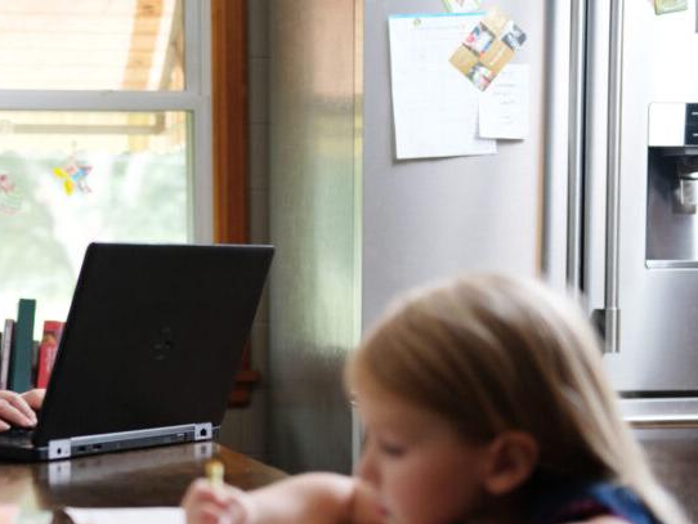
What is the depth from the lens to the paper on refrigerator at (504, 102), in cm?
261.7
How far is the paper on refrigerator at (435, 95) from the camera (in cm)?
262.7
